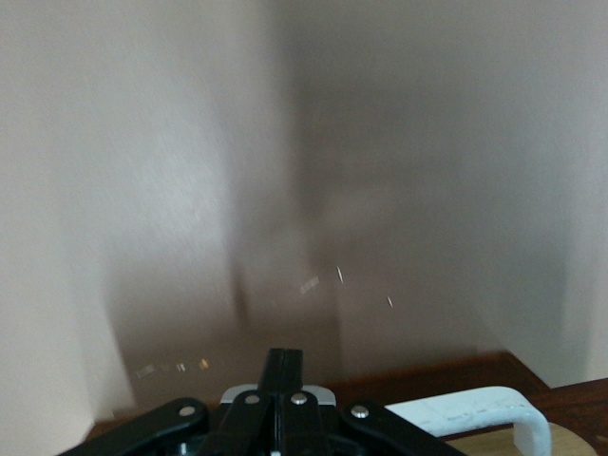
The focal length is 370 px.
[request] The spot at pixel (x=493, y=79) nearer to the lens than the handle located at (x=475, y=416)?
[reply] no
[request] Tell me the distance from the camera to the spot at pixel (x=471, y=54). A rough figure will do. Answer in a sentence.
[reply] The depth is 248 mm.
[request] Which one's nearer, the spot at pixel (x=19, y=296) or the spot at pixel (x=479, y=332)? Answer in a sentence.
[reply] I'd say the spot at pixel (x=19, y=296).
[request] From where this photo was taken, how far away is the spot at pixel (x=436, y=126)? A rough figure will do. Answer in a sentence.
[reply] I'd say 259 mm.
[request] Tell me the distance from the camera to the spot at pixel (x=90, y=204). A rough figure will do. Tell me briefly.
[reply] Depth: 246 mm.
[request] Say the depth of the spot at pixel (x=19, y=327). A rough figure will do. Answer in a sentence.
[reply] I'd estimate 263 mm.
